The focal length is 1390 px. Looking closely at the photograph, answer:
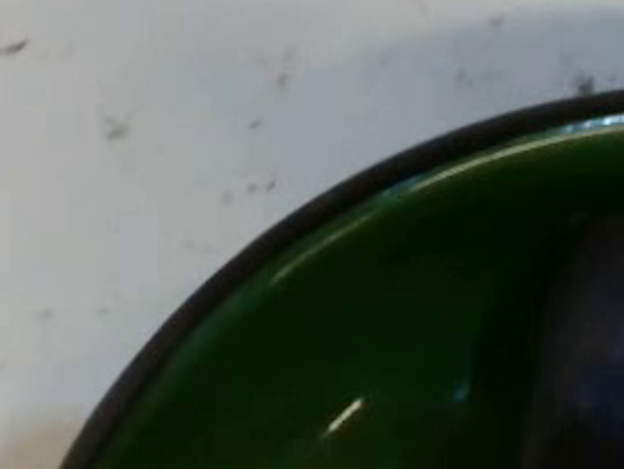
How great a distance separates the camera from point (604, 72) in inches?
9.83

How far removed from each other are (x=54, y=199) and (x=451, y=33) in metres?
0.077

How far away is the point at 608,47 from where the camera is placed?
0.822 feet

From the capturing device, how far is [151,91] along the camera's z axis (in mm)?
253

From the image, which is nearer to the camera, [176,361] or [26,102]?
[176,361]

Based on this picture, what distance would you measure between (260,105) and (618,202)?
67 mm

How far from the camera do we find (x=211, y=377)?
21.9 cm

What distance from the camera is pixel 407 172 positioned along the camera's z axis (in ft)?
0.710

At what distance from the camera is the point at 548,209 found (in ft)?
0.737

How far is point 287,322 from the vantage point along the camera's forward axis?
0.728ft

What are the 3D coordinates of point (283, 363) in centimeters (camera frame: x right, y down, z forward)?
(-0.5, 2.1, 22.6)

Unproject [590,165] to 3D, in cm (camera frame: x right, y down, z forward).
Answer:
(4.3, -1.1, 22.0)

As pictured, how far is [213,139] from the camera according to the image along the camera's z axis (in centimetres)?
25.1

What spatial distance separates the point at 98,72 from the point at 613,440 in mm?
113

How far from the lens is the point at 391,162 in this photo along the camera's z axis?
218 mm

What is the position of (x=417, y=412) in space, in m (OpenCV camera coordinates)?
(0.018, 0.030, 0.237)

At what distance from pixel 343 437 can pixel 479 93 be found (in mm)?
66

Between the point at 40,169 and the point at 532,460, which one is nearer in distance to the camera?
the point at 532,460

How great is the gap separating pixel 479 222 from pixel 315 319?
31 millimetres

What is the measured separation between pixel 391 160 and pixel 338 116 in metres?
0.034

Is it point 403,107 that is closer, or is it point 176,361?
point 176,361
